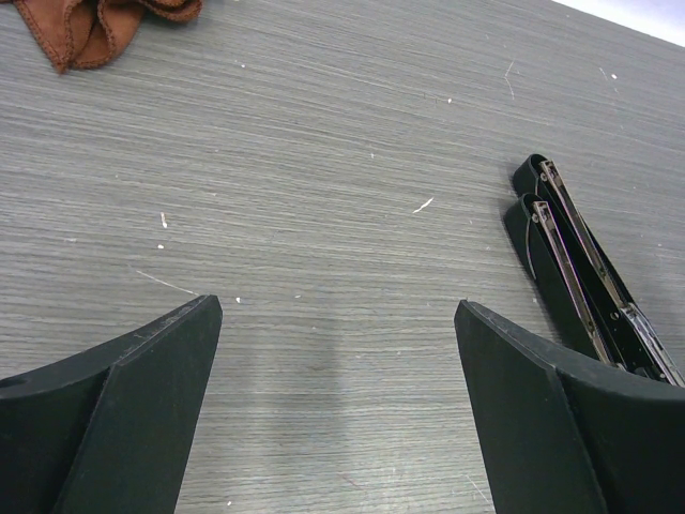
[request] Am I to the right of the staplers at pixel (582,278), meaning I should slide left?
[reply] no
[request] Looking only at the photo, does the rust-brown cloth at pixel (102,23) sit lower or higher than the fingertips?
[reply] higher
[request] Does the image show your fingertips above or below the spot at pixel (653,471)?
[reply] above
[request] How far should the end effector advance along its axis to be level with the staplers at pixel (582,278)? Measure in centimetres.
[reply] 11.3cm
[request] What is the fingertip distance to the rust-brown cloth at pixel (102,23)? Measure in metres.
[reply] 0.257m
